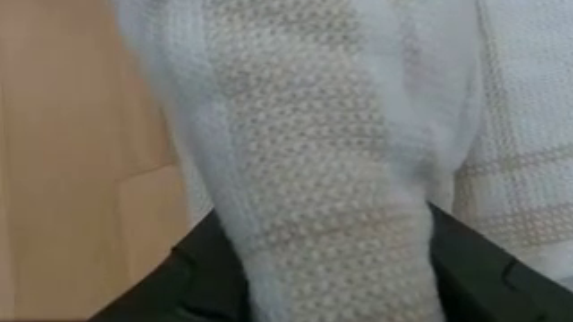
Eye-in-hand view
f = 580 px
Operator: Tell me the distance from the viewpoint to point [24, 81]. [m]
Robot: 0.192
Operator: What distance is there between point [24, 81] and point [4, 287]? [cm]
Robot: 6.7
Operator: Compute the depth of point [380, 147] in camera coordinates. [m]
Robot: 0.079
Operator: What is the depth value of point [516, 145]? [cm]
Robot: 12.4
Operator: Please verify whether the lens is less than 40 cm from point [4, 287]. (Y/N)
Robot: Y
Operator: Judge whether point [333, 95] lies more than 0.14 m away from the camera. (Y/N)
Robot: N
